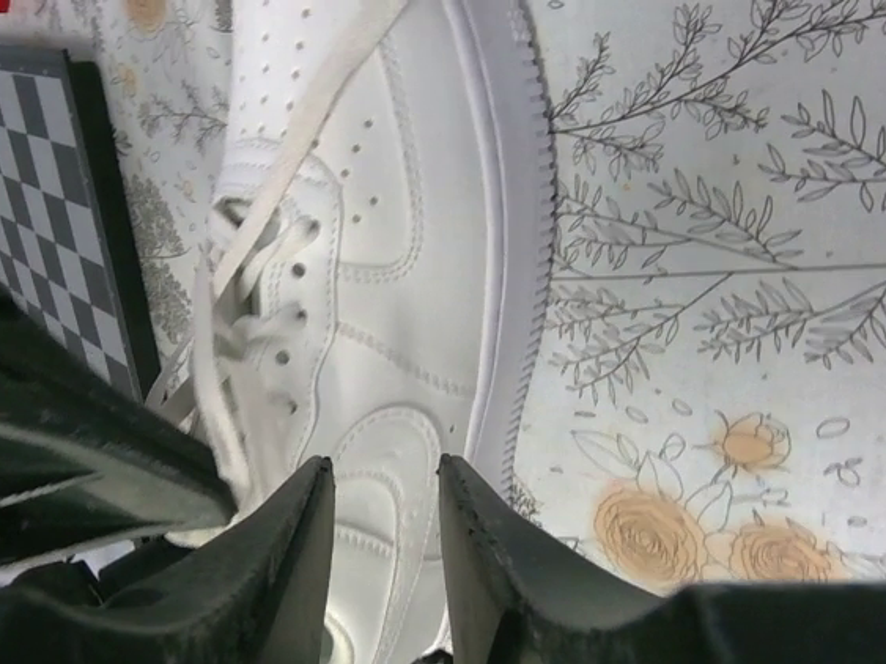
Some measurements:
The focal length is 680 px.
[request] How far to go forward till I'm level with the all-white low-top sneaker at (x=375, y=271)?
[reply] 6.7 cm in the pointing direction.
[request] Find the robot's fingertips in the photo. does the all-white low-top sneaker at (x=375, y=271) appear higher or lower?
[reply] The all-white low-top sneaker at (x=375, y=271) is higher in the photo.
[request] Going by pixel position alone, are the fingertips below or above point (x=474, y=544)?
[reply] In the frame, the fingertips are above point (x=474, y=544).
